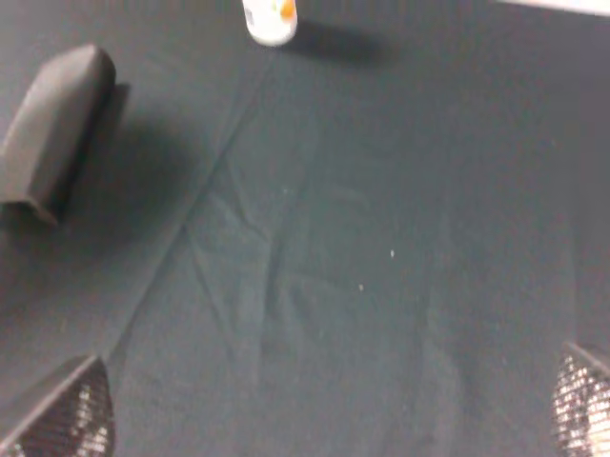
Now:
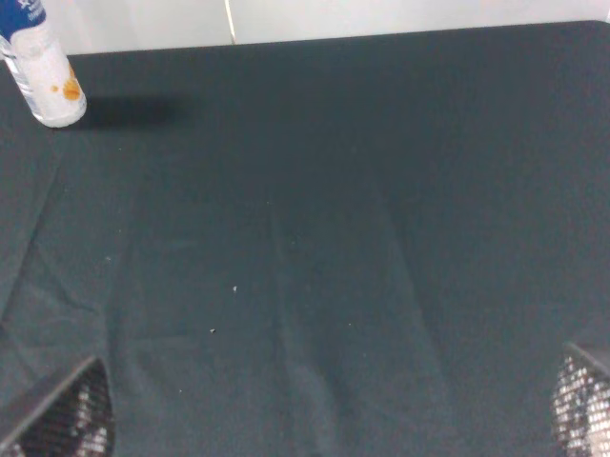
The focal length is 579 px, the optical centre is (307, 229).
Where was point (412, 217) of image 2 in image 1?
[597, 233]
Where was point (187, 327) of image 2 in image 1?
[340, 277]
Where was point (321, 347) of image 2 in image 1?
[463, 338]
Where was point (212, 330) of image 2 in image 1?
[361, 287]
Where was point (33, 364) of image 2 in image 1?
[203, 267]
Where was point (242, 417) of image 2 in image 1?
[371, 378]
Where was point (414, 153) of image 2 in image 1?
out of view
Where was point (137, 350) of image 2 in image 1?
[292, 284]
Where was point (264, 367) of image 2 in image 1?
[402, 338]
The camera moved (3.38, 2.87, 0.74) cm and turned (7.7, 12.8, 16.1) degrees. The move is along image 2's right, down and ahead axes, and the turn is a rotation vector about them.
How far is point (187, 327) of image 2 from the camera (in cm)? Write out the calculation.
Same point in image 1: (340, 277)
Lens distortion: small
Without the rotation = (340, 277) rotated by (-7.7, -12.8, -16.1) degrees = (234, 364)
Shift in x = 234 - 187 = 47 px
Pixels from centre = 234 - 307 = -73 px
Depth = (focal length * move right - pixels from centre * move ahead) / shift = (579 * 3.38 - (-73) * 0.74) / 47 = (1957.02 - (-54.02)) / 47 = 2011.04 / 47 = 42.8 cm
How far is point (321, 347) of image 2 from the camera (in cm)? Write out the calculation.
Same point in image 1: (463, 338)
Lens distortion: small
Without the rotation = (463, 338) rotated by (-7.7, -12.8, -16.1) degrees = (368, 384)
Shift in x = 368 - 321 = 47 px
Pixels from centre = 368 - 307 = 61 px
Depth = (focal length * move right - pixels from centre * move ahead) / shift = (579 * 3.38 - 61 * 0.74) / 47 = (1957.02 - 45.14) / 47 = 1911.88 / 47 = 40.7 cm
